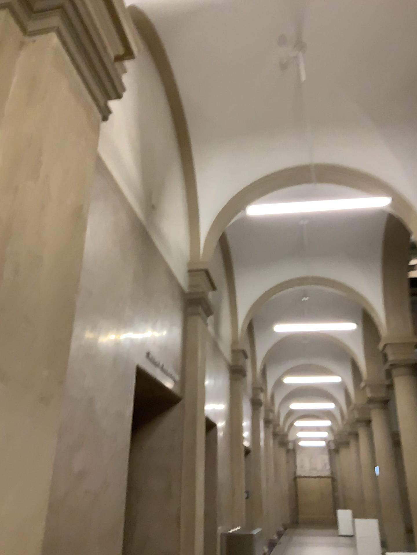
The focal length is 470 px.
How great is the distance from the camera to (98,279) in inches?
146

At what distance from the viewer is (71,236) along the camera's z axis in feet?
8.34

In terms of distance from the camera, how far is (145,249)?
16.2 ft

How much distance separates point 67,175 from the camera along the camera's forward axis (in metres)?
2.56

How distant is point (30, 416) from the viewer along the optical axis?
2.05 metres

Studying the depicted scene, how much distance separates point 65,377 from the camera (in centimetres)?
284

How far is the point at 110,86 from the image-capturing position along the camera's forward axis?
10.4ft

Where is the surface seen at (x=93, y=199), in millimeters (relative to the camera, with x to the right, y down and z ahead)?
(-944, -624, 3805)

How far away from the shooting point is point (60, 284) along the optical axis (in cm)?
240

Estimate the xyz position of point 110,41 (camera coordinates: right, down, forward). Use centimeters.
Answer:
(-68, -163, 324)

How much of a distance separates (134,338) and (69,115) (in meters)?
2.31

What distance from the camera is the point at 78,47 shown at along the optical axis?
280cm

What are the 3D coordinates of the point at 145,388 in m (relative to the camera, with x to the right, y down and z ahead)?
(-0.65, 1.13, 4.72)

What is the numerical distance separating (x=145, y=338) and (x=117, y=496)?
4.74 ft

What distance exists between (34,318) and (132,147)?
2931 mm

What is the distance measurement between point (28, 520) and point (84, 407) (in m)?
1.37
